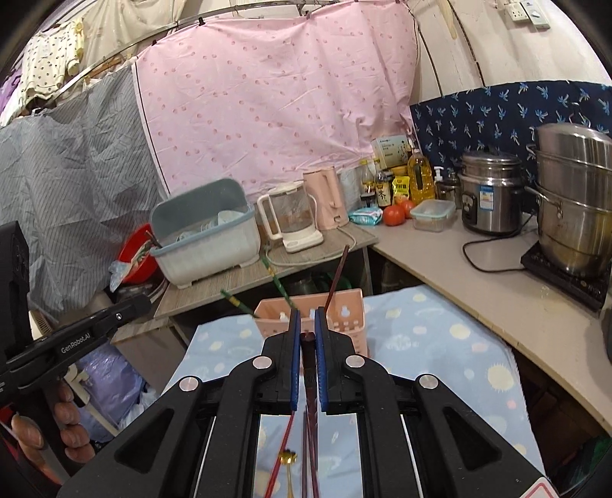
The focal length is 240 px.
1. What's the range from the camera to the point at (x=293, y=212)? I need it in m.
Around 0.872 m
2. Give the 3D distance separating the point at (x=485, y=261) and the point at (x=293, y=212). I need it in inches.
Around 26.3 in
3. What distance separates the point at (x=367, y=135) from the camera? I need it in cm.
Around 107.6 cm
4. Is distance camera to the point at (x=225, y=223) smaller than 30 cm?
No
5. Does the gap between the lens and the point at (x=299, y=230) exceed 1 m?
No
